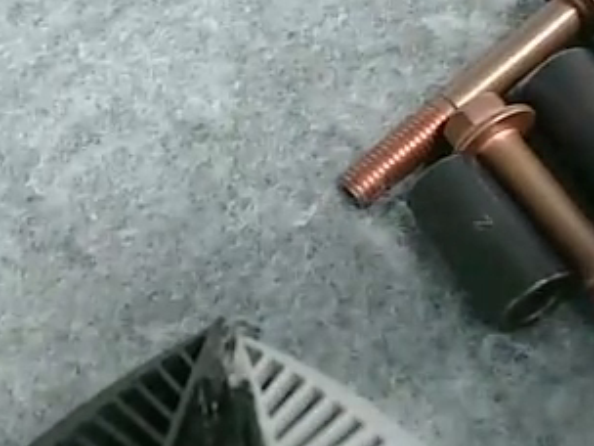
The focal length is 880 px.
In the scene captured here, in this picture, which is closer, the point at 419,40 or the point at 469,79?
the point at 469,79

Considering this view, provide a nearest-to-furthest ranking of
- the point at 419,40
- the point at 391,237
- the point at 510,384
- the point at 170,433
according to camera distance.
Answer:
the point at 170,433 → the point at 510,384 → the point at 391,237 → the point at 419,40

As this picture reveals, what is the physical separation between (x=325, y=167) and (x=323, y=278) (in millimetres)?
29

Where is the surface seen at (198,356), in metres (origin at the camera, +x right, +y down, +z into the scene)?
(-0.014, 0.019, 0.127)

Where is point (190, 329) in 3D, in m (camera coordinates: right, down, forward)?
(-0.024, 0.024, 0.195)

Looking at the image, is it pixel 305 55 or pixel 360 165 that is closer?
pixel 360 165

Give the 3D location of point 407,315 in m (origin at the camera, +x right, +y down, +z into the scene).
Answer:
(0.023, 0.019, 0.185)

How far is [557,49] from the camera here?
0.200 meters

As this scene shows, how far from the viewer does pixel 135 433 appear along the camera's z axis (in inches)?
4.28

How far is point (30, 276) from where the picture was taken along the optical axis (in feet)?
0.697

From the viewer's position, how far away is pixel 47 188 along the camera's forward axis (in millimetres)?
224

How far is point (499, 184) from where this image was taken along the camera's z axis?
184 millimetres

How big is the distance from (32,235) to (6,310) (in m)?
0.020

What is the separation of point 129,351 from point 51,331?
2.1 cm

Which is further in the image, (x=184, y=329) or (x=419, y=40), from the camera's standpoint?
(x=419, y=40)

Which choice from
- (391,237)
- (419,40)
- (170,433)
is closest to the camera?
(170,433)

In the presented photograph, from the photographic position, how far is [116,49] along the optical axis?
24.2 cm

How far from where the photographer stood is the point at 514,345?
177 millimetres

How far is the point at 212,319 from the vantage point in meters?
0.195

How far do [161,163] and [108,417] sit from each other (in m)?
0.116

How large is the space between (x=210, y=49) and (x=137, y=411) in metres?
0.140

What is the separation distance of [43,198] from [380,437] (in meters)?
0.143

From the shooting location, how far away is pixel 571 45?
0.659 ft
